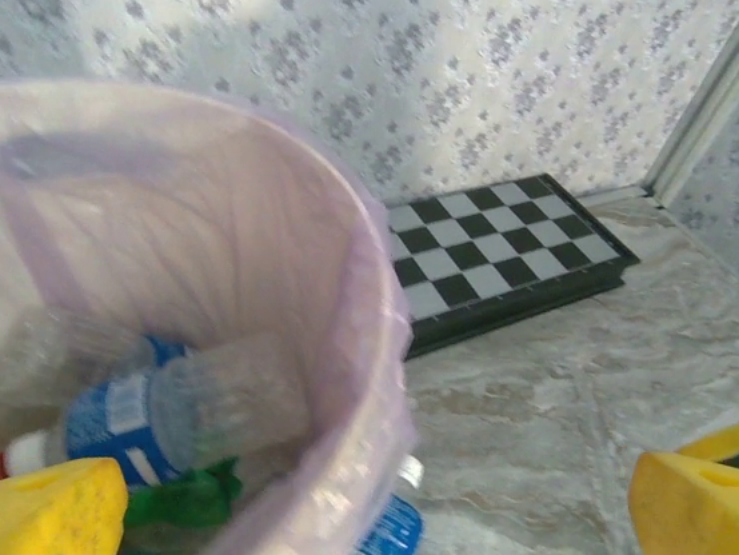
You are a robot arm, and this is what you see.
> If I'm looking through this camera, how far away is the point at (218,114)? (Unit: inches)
10.1 in
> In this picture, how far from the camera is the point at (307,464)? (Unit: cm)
14.3 cm
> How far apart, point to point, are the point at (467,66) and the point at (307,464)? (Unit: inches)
19.5 in
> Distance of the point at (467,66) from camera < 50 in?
yes
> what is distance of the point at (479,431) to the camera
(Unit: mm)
484 mm
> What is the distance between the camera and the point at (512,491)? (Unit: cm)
44.8 cm
